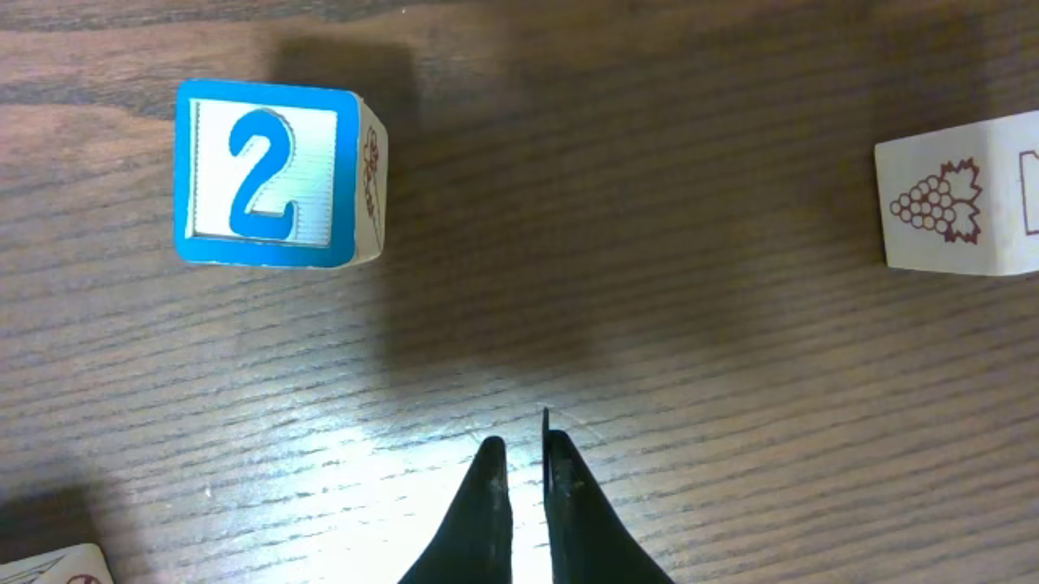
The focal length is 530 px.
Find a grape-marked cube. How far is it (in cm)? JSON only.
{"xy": [958, 176], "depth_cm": 10.3}
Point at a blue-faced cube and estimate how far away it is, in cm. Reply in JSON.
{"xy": [280, 145], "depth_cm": 8.6}
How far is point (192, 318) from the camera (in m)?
0.116
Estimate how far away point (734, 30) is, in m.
0.120
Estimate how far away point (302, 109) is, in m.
0.086
